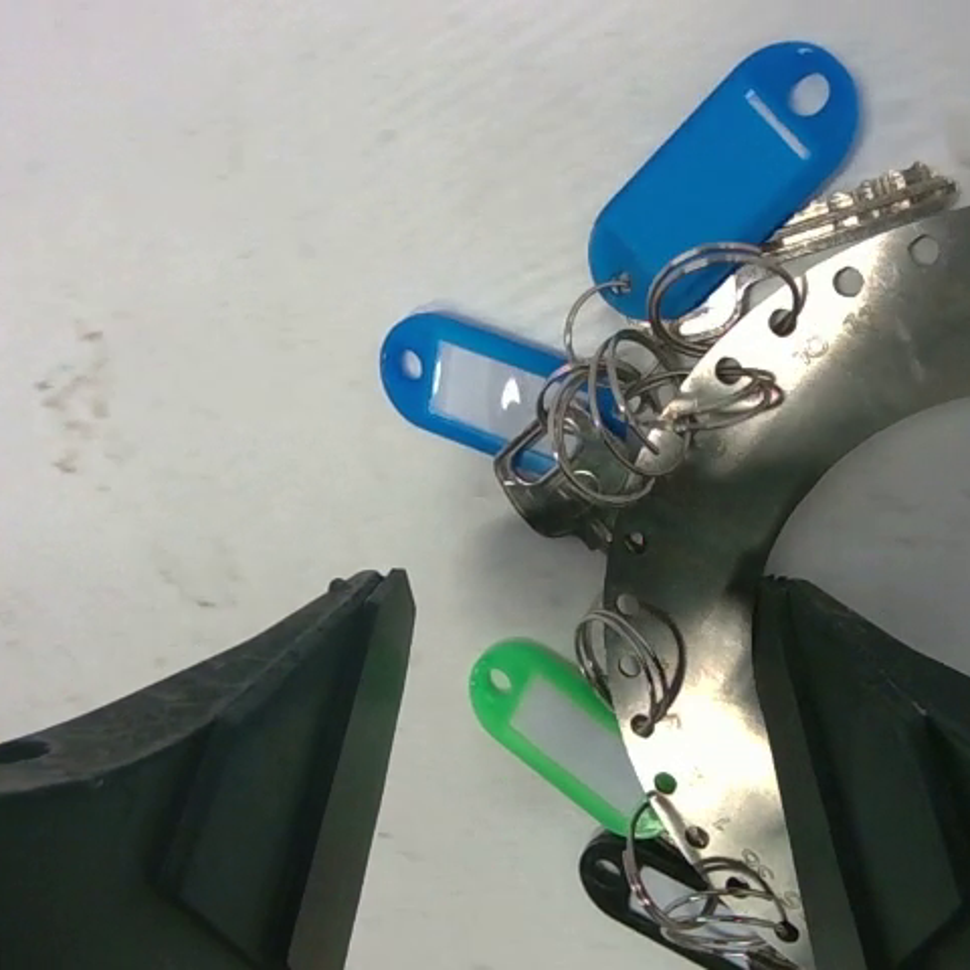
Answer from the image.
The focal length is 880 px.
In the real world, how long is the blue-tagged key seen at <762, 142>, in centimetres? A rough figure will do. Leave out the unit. 5
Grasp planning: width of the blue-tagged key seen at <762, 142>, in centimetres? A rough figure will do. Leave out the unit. 2
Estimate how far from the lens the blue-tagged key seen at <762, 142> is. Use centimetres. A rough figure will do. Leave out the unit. 13
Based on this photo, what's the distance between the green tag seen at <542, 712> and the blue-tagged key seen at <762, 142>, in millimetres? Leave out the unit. 108
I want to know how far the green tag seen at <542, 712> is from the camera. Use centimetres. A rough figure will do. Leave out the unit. 17
